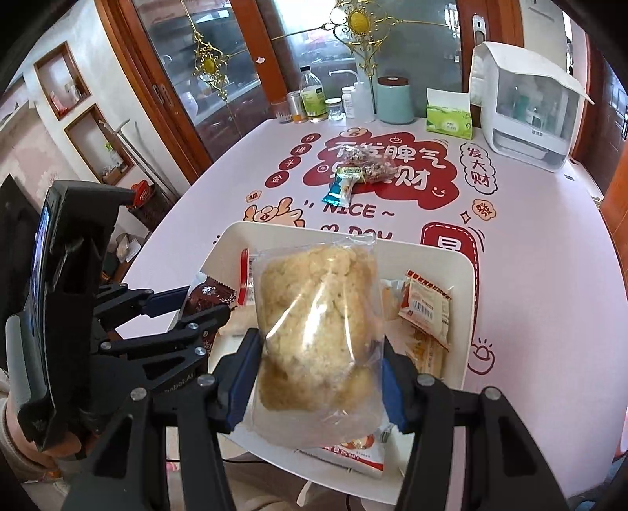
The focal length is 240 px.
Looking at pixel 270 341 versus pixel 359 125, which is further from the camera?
pixel 359 125

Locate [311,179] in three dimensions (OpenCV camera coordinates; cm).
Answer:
(-0.8, -19.1, 47.8)

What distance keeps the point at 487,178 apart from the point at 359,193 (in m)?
0.284

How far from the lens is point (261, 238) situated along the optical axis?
32.7 cm

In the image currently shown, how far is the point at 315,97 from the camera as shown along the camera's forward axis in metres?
0.591

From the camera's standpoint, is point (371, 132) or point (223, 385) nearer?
point (223, 385)

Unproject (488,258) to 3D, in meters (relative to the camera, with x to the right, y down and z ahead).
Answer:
(0.258, -0.017, 0.290)

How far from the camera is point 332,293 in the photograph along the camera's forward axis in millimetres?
108

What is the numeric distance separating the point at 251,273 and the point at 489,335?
1.133ft

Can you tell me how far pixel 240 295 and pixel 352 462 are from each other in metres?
0.269

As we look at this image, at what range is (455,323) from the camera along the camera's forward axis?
0.708ft

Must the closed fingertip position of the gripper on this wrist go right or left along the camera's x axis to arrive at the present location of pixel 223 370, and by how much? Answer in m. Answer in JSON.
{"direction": "left", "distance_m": 0.038}

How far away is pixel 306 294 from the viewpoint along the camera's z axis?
11.0cm

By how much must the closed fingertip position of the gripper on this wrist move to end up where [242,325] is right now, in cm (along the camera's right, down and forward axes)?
(-8.9, 3.1, 14.7)

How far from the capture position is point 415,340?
211 millimetres

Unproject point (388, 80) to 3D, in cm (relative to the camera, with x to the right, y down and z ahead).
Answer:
(19.9, -51.3, 47.5)

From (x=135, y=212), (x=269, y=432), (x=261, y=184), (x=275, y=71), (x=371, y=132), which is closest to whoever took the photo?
(x=269, y=432)

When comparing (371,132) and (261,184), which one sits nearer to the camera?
(261,184)

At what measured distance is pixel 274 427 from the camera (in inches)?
4.10

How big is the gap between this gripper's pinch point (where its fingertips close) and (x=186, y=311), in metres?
0.115

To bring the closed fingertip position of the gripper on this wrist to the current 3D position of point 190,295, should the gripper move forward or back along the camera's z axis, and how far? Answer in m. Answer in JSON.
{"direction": "forward", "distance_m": 0.050}

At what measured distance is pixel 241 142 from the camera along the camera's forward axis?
27.73 inches

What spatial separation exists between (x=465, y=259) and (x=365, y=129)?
1.715 ft

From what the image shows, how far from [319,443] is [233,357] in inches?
2.63

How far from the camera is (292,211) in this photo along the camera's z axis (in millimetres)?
432

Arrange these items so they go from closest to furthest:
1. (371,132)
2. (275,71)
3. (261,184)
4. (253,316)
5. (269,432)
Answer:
1. (269,432)
2. (253,316)
3. (261,184)
4. (371,132)
5. (275,71)

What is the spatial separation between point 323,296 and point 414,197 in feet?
1.171
